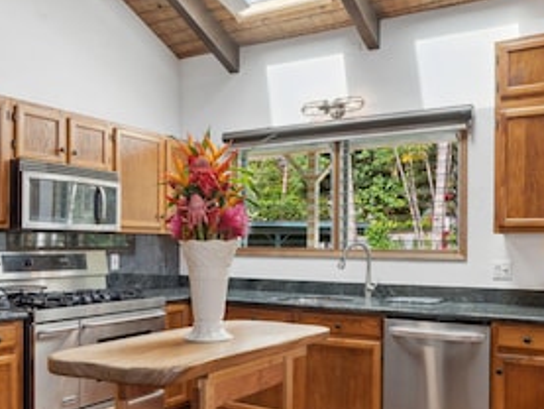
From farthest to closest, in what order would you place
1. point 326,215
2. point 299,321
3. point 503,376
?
point 326,215 → point 299,321 → point 503,376

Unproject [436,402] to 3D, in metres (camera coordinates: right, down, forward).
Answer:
(0.96, 1.15, 3.32)

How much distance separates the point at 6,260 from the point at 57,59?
147cm

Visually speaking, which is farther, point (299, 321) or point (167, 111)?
point (167, 111)

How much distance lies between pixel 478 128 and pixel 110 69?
2774 mm

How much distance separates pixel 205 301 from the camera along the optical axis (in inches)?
93.9

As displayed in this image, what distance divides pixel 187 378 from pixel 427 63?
3048 millimetres

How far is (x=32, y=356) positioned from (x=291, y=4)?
3.01m

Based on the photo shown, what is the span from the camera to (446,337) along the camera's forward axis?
3.29 metres

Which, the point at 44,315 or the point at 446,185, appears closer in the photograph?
the point at 44,315

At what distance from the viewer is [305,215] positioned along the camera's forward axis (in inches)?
187

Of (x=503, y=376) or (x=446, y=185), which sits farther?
(x=446, y=185)

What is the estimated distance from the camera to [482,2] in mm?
3989

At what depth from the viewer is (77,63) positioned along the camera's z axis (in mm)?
4408

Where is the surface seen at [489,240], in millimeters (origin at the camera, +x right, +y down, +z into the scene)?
(1441, 247, 3842)

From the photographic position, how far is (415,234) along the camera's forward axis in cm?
424

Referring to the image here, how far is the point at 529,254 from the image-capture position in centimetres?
370

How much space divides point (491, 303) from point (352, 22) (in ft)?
7.38

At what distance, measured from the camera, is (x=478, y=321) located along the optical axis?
323 cm

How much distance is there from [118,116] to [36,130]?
103 cm

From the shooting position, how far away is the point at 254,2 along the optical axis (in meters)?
4.65

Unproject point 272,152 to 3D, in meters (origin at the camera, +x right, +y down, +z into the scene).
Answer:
(0.01, -0.42, 4.88)

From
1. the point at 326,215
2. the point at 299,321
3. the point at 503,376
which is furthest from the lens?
the point at 326,215
